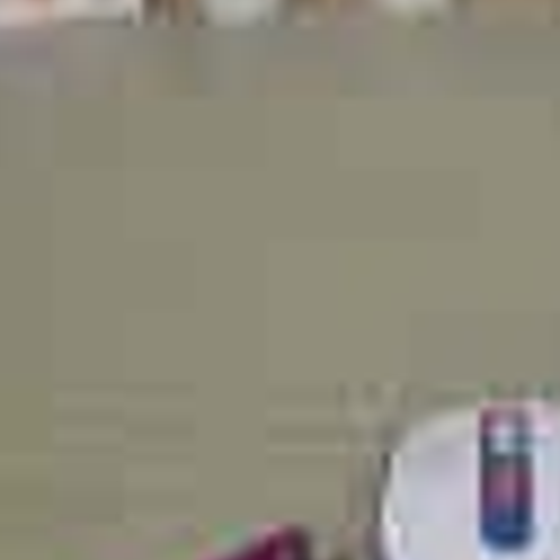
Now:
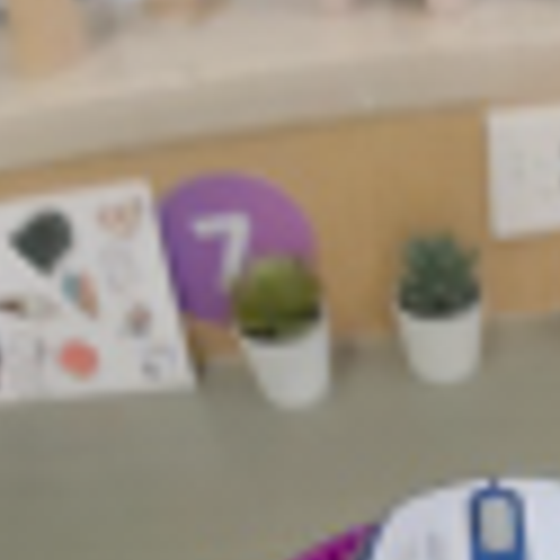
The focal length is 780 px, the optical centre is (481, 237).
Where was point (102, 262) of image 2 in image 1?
out of view
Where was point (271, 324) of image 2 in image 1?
out of view
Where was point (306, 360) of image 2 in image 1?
out of view
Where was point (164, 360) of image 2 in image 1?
out of view
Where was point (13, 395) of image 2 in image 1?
out of view
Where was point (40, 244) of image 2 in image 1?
out of view
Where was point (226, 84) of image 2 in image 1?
out of view
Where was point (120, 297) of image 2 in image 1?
out of view
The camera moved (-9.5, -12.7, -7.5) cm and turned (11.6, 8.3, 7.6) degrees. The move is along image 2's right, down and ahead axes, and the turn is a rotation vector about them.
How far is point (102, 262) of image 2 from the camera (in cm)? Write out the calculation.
Same point in image 1: out of view, so can't triangulate
Estimated depth ≈ 47.4 cm
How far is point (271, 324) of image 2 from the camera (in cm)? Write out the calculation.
Same point in image 1: out of view, so can't triangulate
Estimated depth ≈ 48.5 cm
